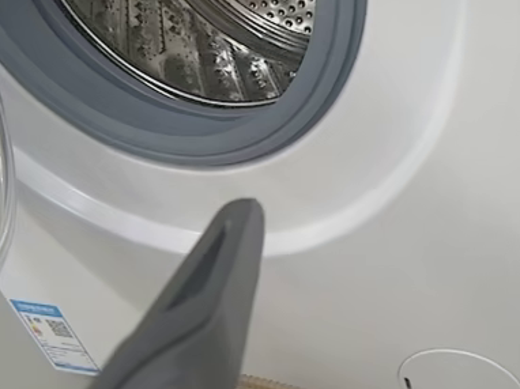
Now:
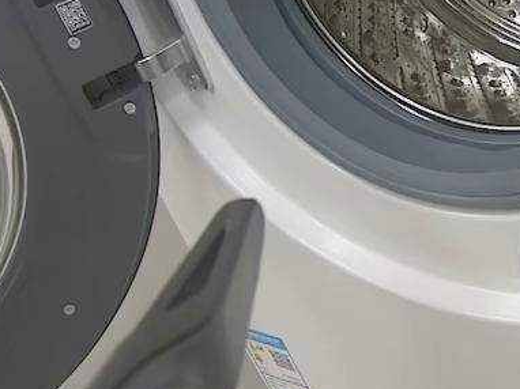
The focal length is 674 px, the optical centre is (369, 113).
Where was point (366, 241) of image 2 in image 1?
[120, 204]
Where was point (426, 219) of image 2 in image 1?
[168, 180]
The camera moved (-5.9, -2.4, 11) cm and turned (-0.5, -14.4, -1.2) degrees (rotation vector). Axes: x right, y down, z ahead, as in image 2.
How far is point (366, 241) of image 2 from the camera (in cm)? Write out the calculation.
Same point in image 1: (120, 204)
Lens distortion: small
Without the rotation = (120, 204) rotated by (0.5, 14.4, 1.2) degrees = (298, 190)
Parallax in x = 298 - 366 = -68 px
Pixels from centre = 298 - 369 = -71 px
Depth = (focal length · move right - pixels from centre · move ahead) / parallax = (674 · (-5.9) - (-71) · 11) / (-68) = (-3976.6 - (-781)) / (-68) = -3195.6 / (-68) = 47.0 cm
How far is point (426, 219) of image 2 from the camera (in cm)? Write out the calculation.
Same point in image 1: (168, 180)
Lens distortion: small
Without the rotation = (168, 180) rotated by (0.5, 14.4, 1.2) degrees = (342, 169)
Parallax in x = 342 - 426 = -84 px
Pixels from centre = 342 - 369 = -27 px
Depth = (focal length · move right - pixels from centre · move ahead) / parallax = (674 · (-5.9) - (-27) · 11) / (-84) = (-3976.6 - (-297)) / (-84) = -3679.6 / (-84) = 43.8 cm
